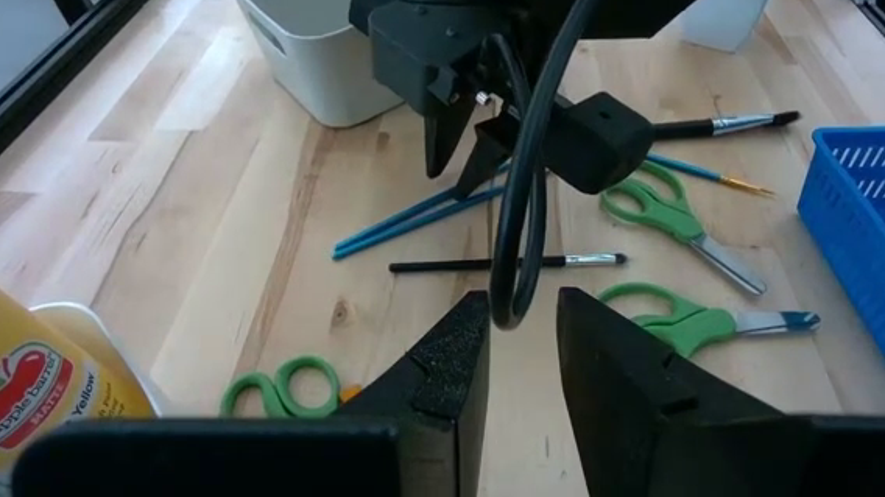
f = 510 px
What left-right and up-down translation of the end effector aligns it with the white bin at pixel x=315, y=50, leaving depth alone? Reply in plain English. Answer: It needs 116 mm left and 49 mm up.
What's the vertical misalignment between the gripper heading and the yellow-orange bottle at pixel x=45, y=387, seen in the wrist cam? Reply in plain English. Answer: Go 46 mm down.
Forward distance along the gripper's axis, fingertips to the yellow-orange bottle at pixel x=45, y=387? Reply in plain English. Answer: I'd say 32 mm.
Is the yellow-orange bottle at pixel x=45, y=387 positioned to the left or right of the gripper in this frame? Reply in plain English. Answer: Pretty sure it's left.
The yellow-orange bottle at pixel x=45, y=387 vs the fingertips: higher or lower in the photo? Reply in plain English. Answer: In the photo, the yellow-orange bottle at pixel x=45, y=387 appears lower than the fingertips.
